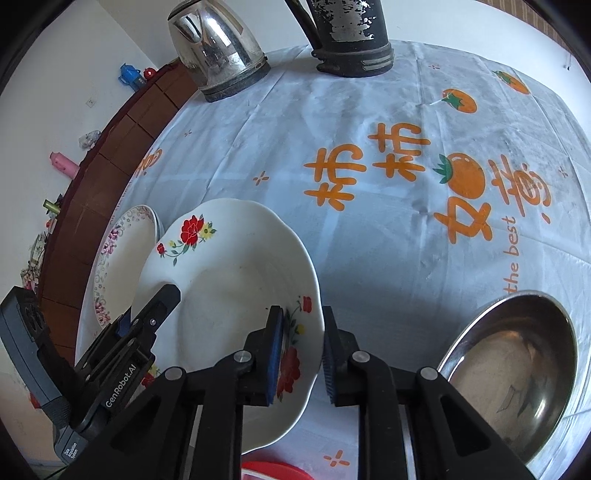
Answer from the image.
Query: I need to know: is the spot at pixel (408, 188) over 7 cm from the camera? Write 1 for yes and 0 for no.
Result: 1
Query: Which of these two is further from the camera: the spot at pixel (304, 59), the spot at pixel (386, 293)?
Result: The spot at pixel (304, 59)
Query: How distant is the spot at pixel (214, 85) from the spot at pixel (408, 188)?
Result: About 41.5 cm
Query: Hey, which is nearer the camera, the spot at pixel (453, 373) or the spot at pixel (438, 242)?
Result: The spot at pixel (453, 373)
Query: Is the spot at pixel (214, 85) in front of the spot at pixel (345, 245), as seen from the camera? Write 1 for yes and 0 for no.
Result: 0
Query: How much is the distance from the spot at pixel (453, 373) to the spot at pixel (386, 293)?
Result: About 8.5 cm
